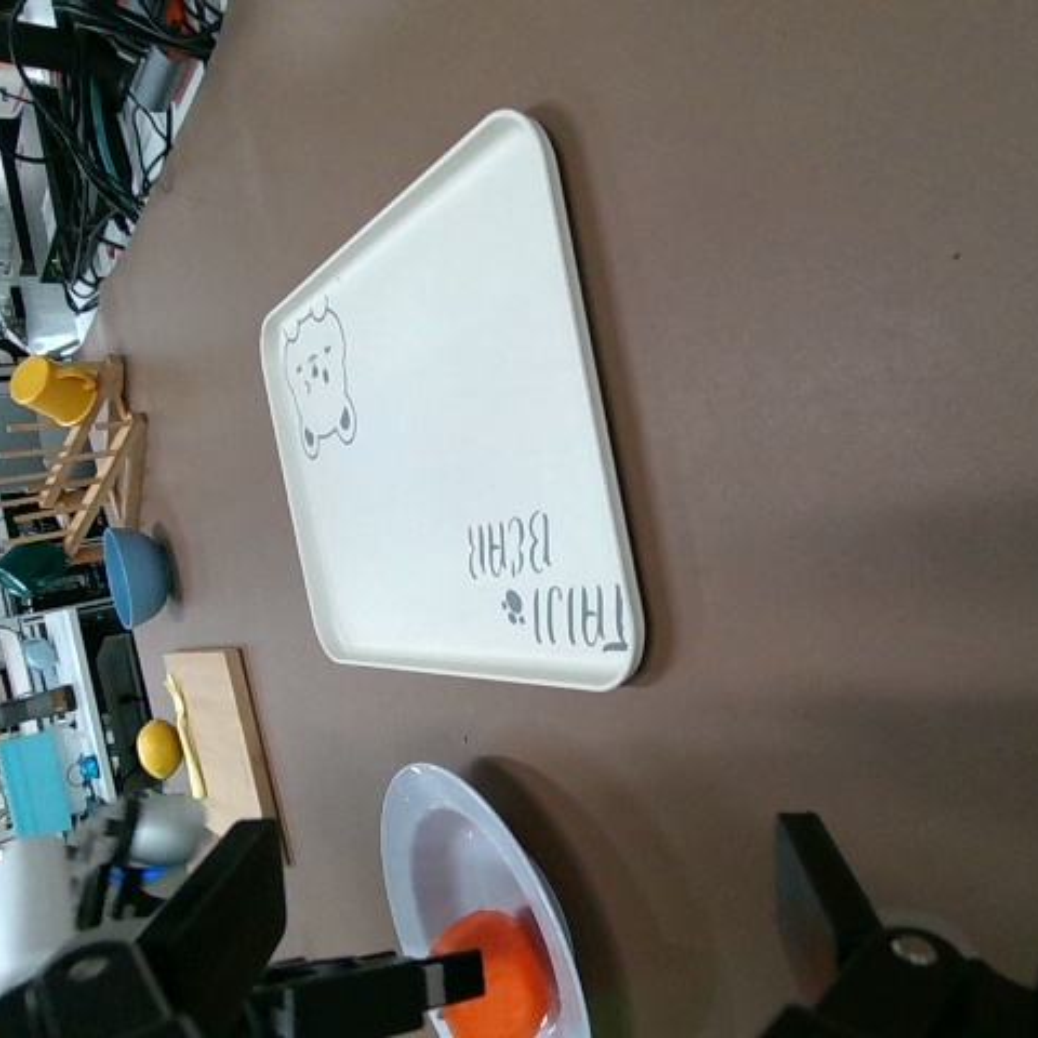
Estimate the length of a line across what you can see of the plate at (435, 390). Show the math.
Real size ≈ 26.6 cm
Edges: (396, 199), (488, 677)
Apparent size = √((488 - 396)² + (677 - 199)²) = 487 px
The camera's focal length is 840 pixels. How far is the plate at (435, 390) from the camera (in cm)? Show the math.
Depth = focal length · real size / apparent size = 840 · 26.6 / 487 = 45.9 cm
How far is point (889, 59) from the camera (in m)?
0.243
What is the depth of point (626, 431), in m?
0.358
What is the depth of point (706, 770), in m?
0.355
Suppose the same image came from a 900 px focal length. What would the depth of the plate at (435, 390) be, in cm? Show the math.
Depth = focal length · real size / apparent size = 900 · 26.6 / 487 = 49.2 cm
